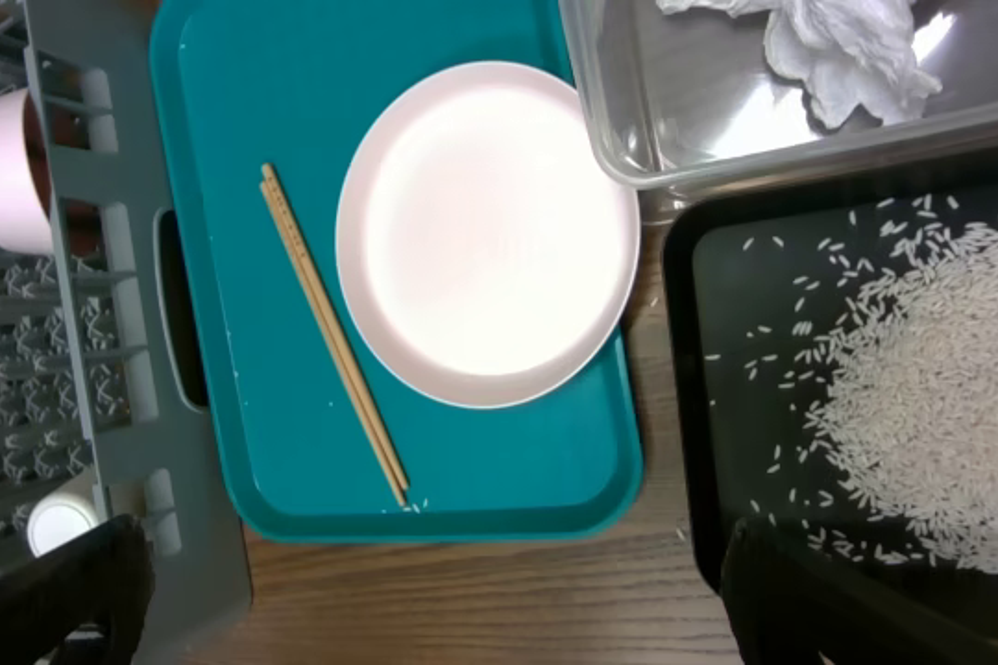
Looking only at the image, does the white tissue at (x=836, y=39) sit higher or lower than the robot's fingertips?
Higher
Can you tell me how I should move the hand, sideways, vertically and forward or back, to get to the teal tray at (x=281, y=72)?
Left: 10.8cm / up: 6.2cm / forward: 37.3cm
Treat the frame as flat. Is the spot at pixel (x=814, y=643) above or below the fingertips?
Below
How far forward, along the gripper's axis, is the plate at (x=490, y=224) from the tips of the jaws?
27.0cm
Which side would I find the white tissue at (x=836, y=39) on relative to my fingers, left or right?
Right
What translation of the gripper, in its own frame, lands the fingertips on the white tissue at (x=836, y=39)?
Right: 15.3cm / up: 7.8cm / forward: 18.3cm
